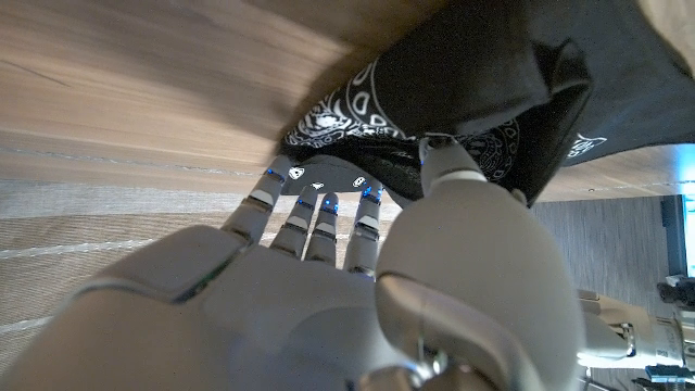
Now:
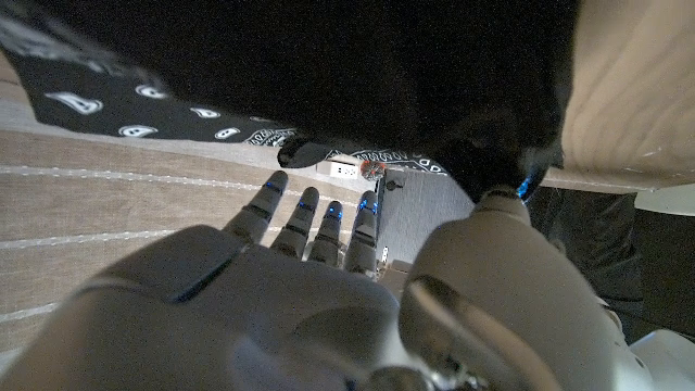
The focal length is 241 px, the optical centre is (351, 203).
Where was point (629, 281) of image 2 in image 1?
out of view
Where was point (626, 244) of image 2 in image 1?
out of view
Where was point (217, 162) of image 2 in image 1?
[342, 218]
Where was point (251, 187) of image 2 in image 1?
hidden
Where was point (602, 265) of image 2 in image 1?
out of view
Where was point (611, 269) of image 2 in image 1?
out of view
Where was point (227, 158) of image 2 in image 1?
[349, 214]
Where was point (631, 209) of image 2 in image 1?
out of view
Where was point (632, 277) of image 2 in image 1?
out of view
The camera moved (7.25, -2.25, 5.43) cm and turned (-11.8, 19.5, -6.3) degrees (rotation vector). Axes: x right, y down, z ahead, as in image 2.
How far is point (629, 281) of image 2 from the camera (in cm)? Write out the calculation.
Same point in image 1: out of view, so can't triangulate
Depth ~ 80.3 cm
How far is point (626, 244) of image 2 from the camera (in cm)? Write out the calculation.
Same point in image 1: out of view, so can't triangulate
Depth ~ 80.6 cm
